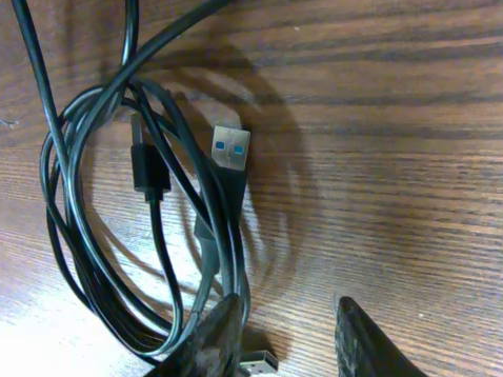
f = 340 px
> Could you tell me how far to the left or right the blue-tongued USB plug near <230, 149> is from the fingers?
Left 2.1 cm
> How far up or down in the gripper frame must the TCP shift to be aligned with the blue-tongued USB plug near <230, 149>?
Up 3.5 cm
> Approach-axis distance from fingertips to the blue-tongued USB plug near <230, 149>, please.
~3.8 cm
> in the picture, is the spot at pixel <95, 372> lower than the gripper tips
Yes
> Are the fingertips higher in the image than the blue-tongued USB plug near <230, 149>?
No
